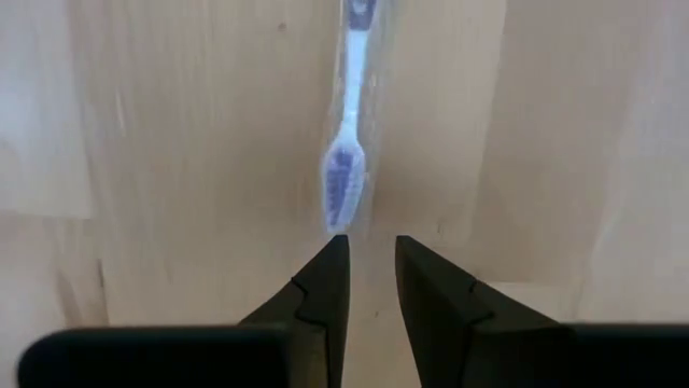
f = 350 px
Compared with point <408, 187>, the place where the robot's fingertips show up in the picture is lower.
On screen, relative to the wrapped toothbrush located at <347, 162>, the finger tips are lower.
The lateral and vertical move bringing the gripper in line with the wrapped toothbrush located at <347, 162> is 0in left and 1in up.
